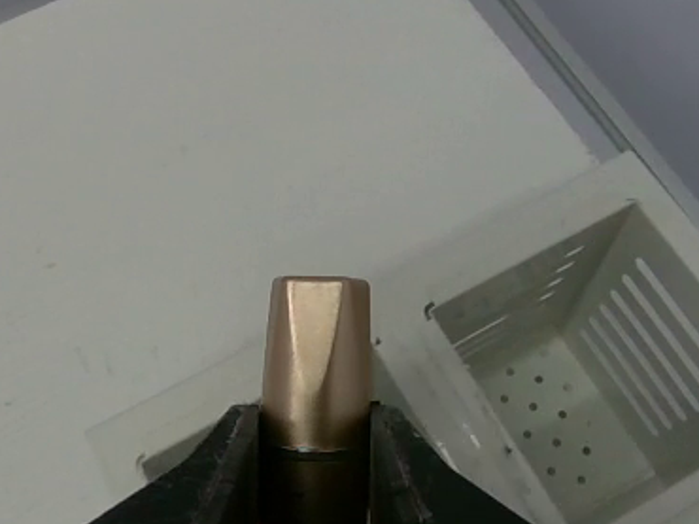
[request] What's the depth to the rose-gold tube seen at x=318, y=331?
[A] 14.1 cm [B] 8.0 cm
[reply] A
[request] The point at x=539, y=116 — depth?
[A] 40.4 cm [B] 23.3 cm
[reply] A
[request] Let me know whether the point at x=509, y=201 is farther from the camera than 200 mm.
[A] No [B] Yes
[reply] B
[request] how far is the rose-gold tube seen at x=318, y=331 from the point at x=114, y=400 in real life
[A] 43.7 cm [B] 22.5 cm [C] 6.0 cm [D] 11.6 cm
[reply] B
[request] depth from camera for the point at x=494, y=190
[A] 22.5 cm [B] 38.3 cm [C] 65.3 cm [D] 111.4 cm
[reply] B
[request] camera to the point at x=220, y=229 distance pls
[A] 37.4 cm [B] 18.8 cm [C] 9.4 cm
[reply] A
